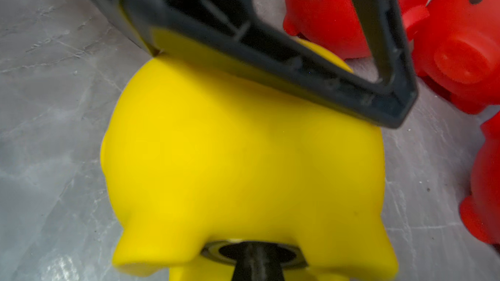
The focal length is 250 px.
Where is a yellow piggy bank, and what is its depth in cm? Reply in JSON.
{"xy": [232, 162], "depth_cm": 7.2}
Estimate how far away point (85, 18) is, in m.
0.230
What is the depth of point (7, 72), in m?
0.188
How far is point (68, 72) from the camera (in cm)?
19.4
